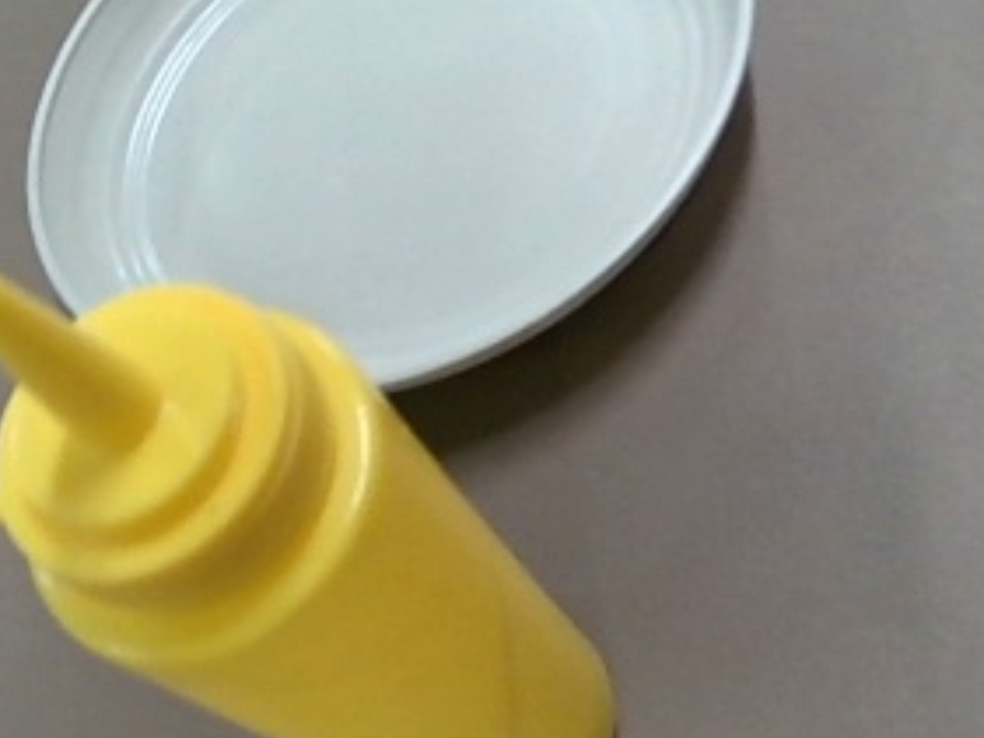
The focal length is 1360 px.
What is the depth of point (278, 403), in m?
0.152
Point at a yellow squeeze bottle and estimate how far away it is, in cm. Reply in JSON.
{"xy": [222, 508], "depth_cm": 14.5}
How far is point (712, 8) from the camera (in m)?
0.332
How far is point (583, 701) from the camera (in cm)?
25.1
